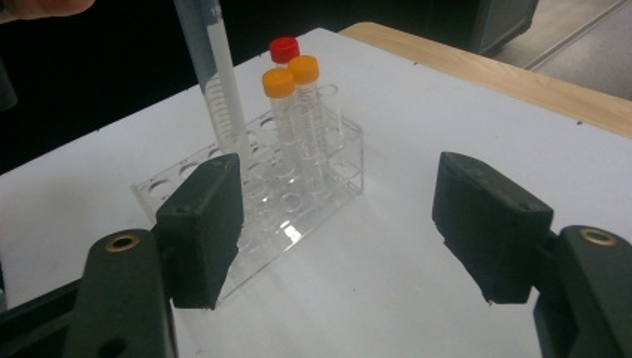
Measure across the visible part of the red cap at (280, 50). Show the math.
Actual size ≈ 2.0 cm
Opposite edges: (270, 50), (298, 50)
Size in the image = 298 - 270 = 28 px
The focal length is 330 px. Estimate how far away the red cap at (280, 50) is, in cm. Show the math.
Depth = focal length * actual size / size in the image = 330 * 2.0 / 28 = 23.6 cm
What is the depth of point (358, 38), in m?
0.549
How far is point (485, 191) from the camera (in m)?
0.076
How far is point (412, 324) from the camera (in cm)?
21.1
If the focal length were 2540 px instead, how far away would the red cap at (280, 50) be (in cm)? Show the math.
Depth = focal length * actual size / size in the image = 2540 * 2.0 / 28 = 181.4 cm
